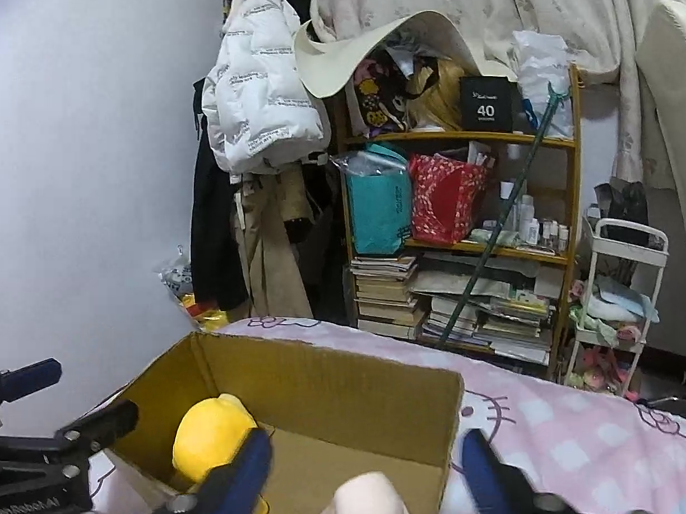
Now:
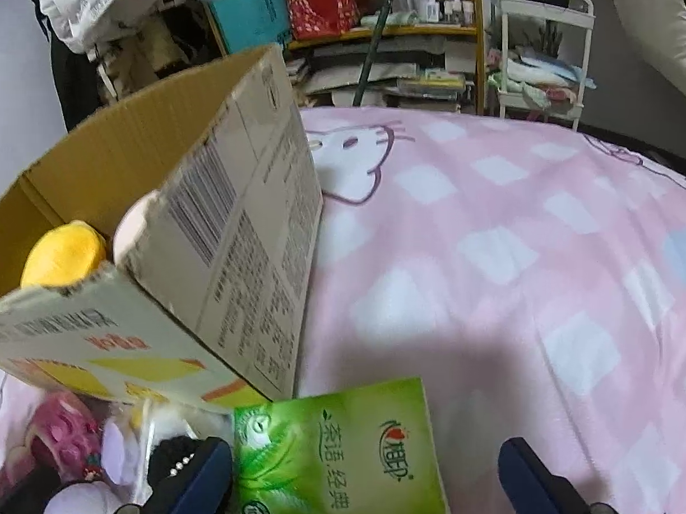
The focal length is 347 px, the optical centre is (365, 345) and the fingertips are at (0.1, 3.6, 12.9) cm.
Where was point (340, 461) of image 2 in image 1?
out of view
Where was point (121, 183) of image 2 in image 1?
[289, 396]
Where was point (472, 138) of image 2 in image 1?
[556, 420]
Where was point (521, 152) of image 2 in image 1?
[589, 434]
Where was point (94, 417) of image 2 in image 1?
out of view
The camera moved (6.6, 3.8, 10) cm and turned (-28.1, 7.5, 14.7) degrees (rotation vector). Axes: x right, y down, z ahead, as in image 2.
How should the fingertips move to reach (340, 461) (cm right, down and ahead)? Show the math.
Same point in image 1: out of view, so can't triangulate
Depth by eye ≈ 10.7 cm
Right of the camera ≈ -0.8 cm
Down from the camera ≈ 3.8 cm
From the fingertips = (right, down, depth) − fingertips = (-0.8, 3.8, 10.7) − (0.1, 3.6, 12.9) = (-0.9, 0.2, -2.2) cm
Between the fingers? yes
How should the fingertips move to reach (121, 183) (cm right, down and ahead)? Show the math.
Same point in image 1: (289, 396)
Lens distortion: too large to triangulate
Depth by eye ≈ 18.1 cm
Right of the camera ≈ -17.3 cm
Down from the camera ≈ -11.5 cm
From the fingertips = (right, down, depth) − fingertips = (-17.3, -11.5, 18.1) − (0.1, 3.6, 12.9) = (-17.4, -15.1, 5.2) cm
Between the fingers? no
